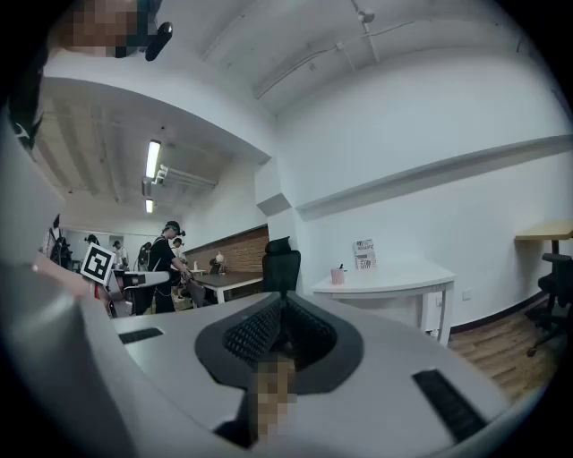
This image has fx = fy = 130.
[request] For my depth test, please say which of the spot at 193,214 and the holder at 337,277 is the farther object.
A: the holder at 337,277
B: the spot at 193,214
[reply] B
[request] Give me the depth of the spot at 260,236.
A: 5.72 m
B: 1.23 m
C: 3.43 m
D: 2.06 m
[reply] D
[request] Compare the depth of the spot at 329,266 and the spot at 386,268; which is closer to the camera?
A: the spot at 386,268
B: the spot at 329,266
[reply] A
